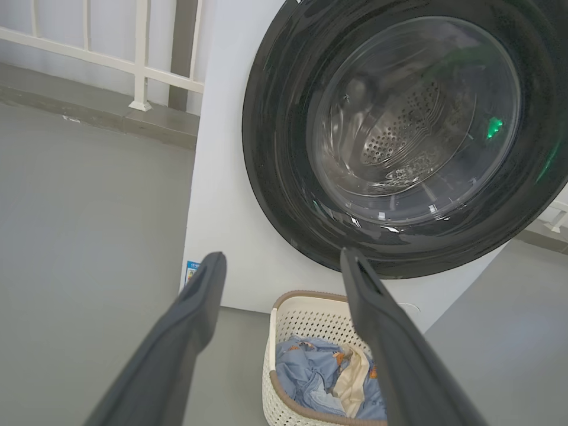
> 100 cm — is the door @ [422, 136] closer than that to the camera? Yes or no?
yes
> The white railing @ [138, 65] vs point [257, 380]: is the first one nearer the camera? Yes or no?
no
> Could you estimate how far point [122, 265] is from the camera? Answer in cm.
63.9 cm
